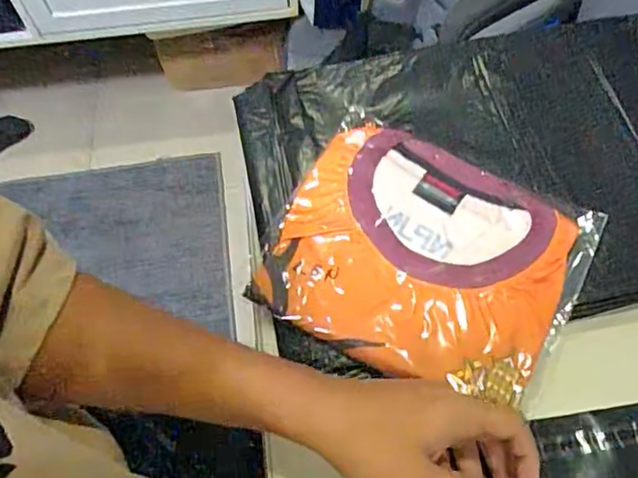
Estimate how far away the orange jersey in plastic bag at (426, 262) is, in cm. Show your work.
Edge pixels: (286, 205), (566, 322)
Actual size ≈ 25.0 cm
Size in the image = √((566 - 286)² + (322 - 205)²) = 303 px
Focal length ≈ 570 px
Distance = focal length × actual size / size in the image = 570 × 25.0 / 303 = 47.0 cm
